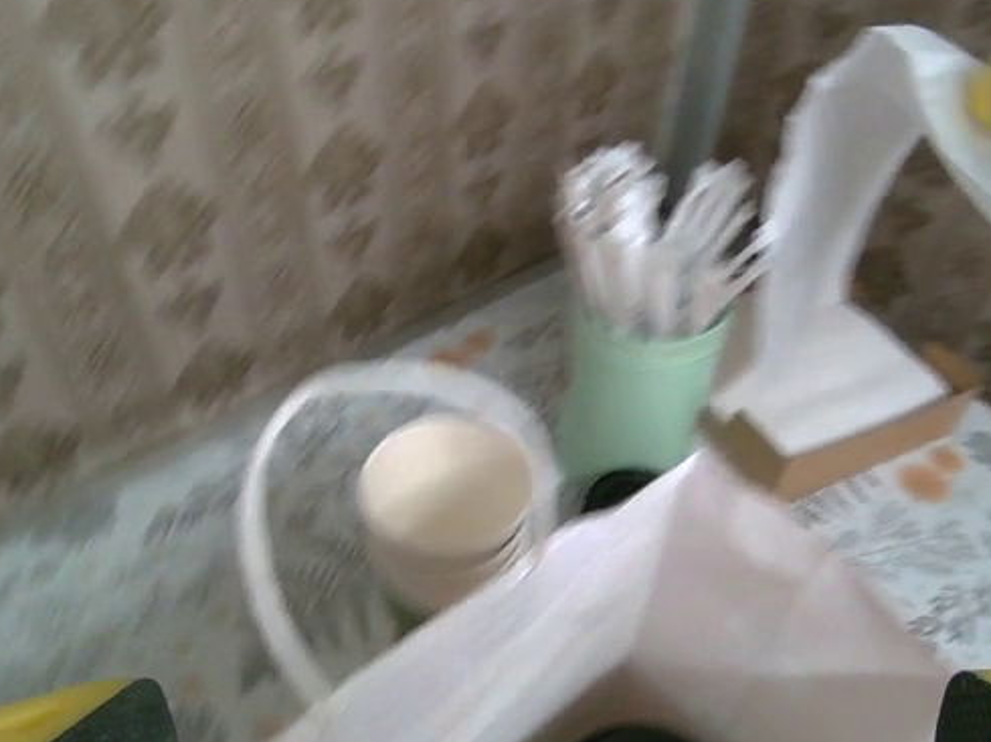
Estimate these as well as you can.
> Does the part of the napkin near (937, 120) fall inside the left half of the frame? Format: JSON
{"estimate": "no"}
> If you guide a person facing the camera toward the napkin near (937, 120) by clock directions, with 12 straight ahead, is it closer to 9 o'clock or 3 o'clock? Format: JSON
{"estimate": "9 o'clock"}
